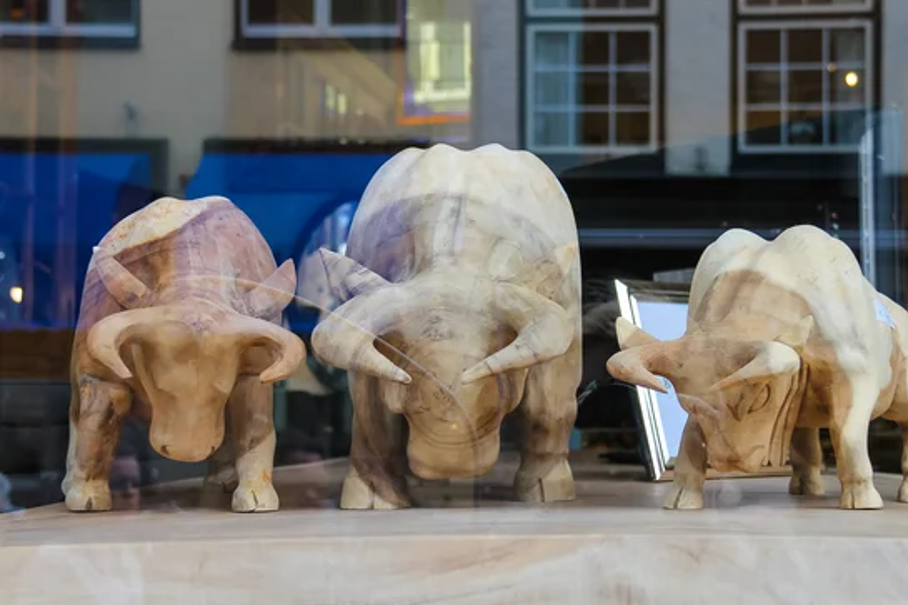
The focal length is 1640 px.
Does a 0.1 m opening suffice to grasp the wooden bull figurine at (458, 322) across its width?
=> No.
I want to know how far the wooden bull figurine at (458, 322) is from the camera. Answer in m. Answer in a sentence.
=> The wooden bull figurine at (458, 322) has a depth from the camera of 1.30 m.
